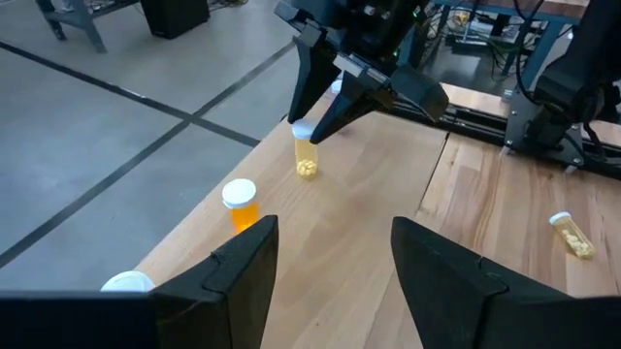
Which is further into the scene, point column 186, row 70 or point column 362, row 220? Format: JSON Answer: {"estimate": "point column 186, row 70"}
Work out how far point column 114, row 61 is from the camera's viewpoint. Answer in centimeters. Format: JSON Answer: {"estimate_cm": 269.1}
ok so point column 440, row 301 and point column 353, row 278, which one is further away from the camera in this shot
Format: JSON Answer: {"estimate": "point column 353, row 278"}
